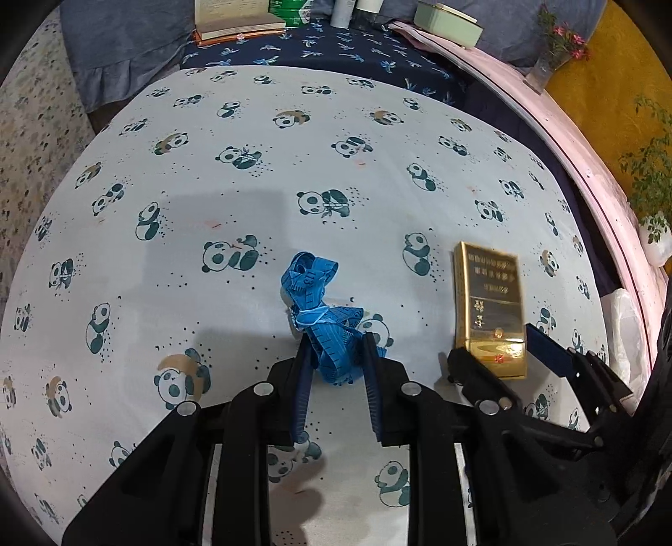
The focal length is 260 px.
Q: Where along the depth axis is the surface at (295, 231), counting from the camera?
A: 15.9 centimeters.
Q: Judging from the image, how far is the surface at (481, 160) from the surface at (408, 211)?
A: 14.9 centimeters.
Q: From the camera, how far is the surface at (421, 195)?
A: 19.4 centimeters.
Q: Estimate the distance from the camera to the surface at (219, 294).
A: 13.3 centimeters.
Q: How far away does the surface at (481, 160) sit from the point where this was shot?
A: 24.1 centimeters.
